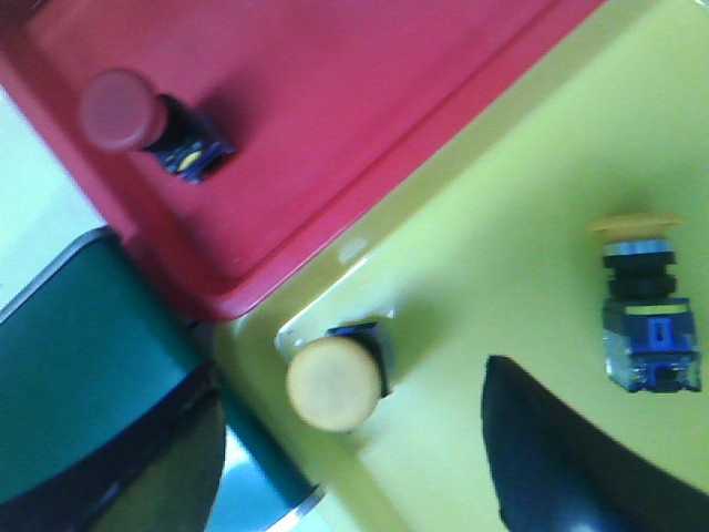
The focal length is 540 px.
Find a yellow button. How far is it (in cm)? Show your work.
Pixel: (334, 381)
Endpoints: (301, 351), (367, 417)
Apparent size = sqrt((367 - 301)**2 + (417 - 351)**2) = 93 px
Physical size ~ 3.7 cm
Distance = focal length * physical size / apparent size = 540 * 3.7 / 93 = 21.5 cm
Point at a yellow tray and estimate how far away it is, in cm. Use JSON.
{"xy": [479, 255], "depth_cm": 28.1}
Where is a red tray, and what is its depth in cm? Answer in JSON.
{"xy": [334, 94], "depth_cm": 29.9}
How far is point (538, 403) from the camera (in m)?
0.09
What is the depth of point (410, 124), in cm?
29.0
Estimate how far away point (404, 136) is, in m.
0.27
